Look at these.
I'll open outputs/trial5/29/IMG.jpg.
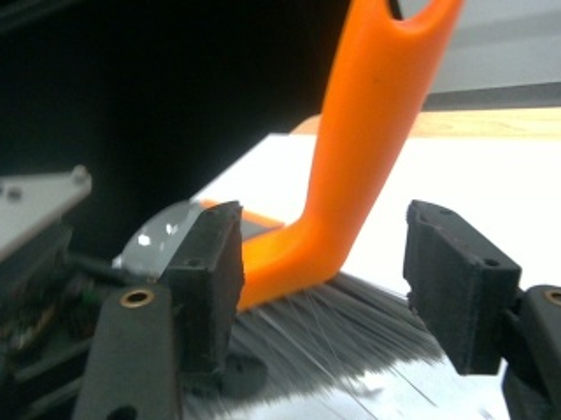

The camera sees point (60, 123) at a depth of 36in.
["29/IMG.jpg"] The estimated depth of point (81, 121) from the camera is 37in.
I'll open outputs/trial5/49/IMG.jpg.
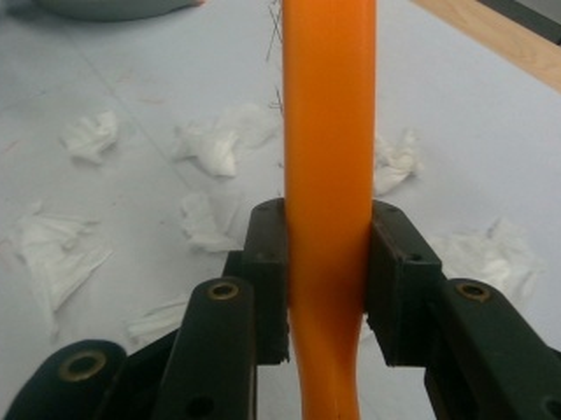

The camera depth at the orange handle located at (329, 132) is 3in.
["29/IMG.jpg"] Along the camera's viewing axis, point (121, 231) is 42in out.
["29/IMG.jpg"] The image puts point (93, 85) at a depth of 38in.
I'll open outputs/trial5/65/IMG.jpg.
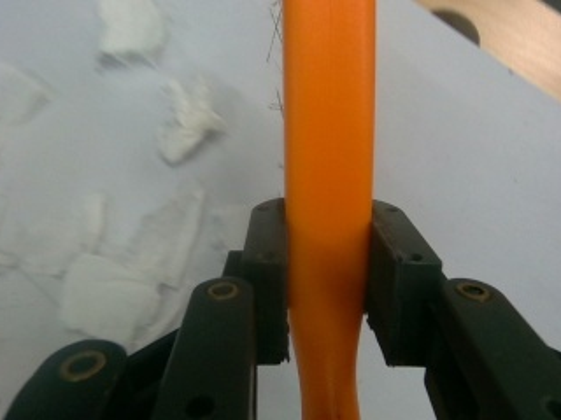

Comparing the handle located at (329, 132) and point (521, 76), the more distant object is point (521, 76).
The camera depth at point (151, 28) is 9in.
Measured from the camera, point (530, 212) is 9in away.
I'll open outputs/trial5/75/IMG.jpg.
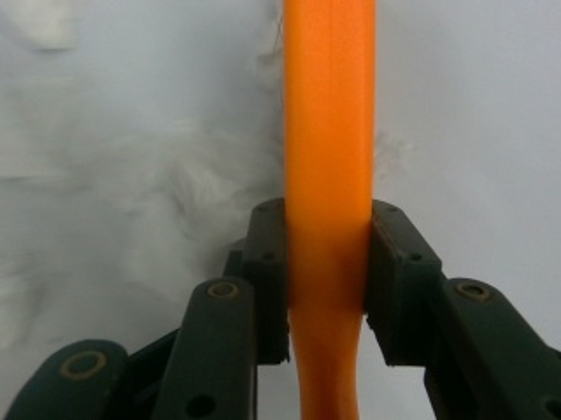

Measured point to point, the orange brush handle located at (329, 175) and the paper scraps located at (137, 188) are 4in apart.
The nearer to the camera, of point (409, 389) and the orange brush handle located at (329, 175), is the orange brush handle located at (329, 175).
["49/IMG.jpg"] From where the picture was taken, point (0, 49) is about 13in away.
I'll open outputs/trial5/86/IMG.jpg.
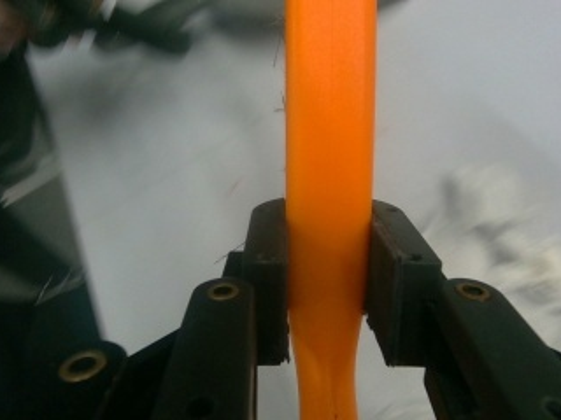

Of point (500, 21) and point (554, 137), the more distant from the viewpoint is point (500, 21).
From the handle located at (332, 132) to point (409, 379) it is 6in.
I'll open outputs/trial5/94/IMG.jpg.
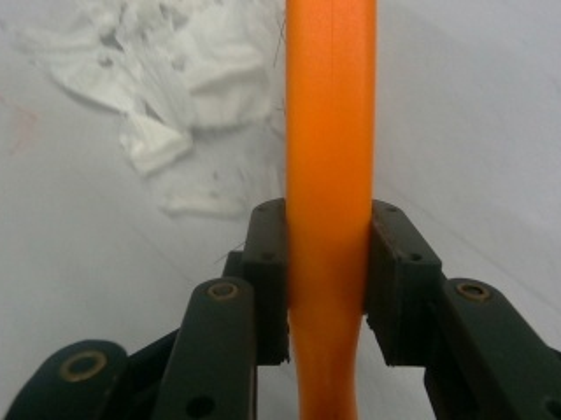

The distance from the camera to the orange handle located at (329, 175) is 3in.
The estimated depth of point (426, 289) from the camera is 3in.
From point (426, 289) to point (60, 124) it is 8in.
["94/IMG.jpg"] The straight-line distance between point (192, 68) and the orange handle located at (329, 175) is 5in.
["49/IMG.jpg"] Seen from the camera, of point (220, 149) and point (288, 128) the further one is point (220, 149).
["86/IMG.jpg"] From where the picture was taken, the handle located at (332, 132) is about 3in away.
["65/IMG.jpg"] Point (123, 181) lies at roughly 9in from the camera.
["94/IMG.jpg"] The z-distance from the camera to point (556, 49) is 7in.
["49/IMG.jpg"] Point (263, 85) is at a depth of 12in.
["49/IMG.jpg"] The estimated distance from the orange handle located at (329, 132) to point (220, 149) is 7in.
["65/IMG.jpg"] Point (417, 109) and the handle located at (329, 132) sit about 7in from each other.
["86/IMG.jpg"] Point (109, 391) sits 2in from the camera.
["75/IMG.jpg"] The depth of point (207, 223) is 6in.
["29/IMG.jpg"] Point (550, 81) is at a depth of 62in.
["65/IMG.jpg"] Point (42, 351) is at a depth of 7in.
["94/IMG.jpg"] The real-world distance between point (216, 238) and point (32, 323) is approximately 4in.
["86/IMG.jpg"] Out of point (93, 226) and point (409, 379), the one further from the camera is point (93, 226).
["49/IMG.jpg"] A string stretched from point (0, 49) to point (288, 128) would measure 14in.
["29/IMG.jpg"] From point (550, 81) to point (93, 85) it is 68in.
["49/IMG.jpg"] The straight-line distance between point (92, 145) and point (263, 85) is 5in.
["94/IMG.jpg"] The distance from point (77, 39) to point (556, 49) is 10in.
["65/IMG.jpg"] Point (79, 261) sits 8in from the camera.
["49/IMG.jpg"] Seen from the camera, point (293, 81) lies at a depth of 3in.
